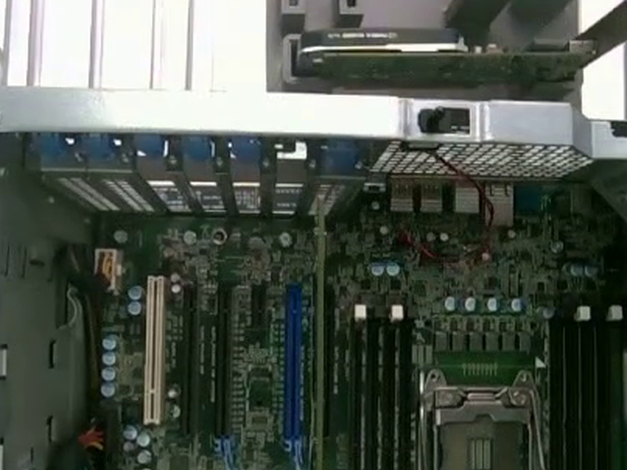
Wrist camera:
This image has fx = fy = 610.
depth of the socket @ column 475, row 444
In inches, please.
14.4 in
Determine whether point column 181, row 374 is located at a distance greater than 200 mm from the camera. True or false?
true
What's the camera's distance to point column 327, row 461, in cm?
36.0 cm
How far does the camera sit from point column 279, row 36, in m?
0.409 m
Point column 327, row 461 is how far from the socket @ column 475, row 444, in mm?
91 mm
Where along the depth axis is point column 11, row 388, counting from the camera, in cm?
25.0 cm
